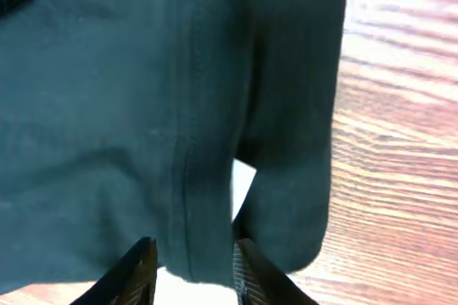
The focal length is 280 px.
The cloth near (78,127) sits 10.9 centimeters from the gripper's fingertips.
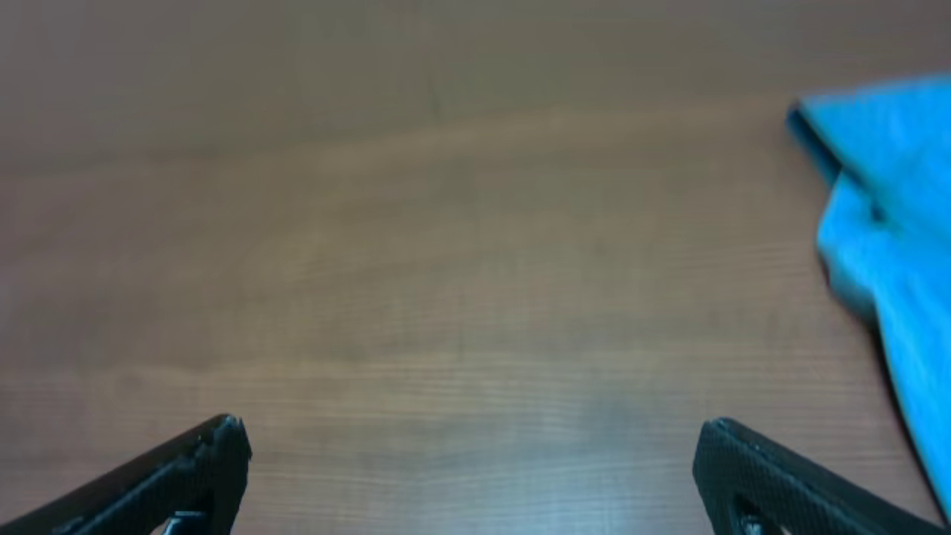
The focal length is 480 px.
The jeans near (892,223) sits 43.7 centimeters from the gripper's fingertips.
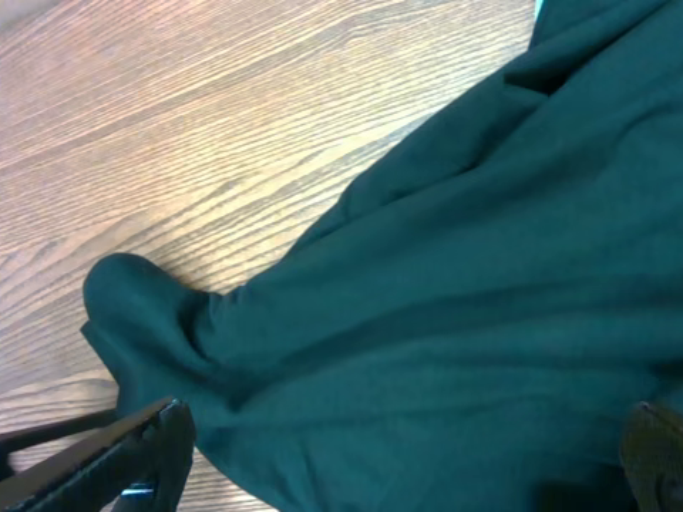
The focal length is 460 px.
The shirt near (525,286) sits 18.4 centimeters from the gripper's fingertips.
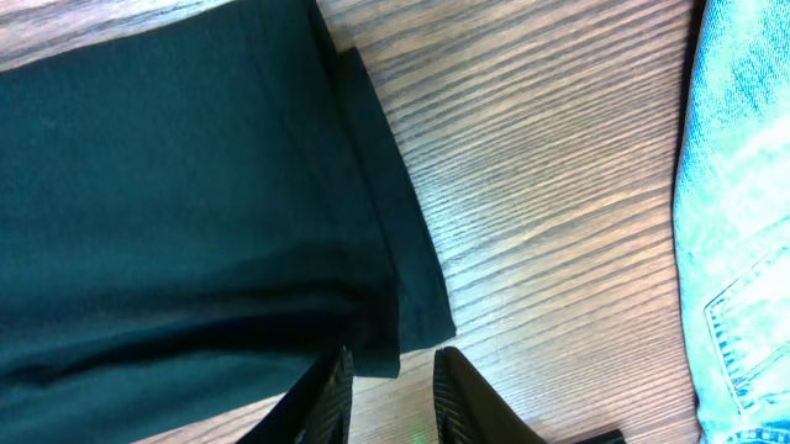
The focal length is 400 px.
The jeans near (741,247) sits 20.9 centimeters from the gripper's fingertips.
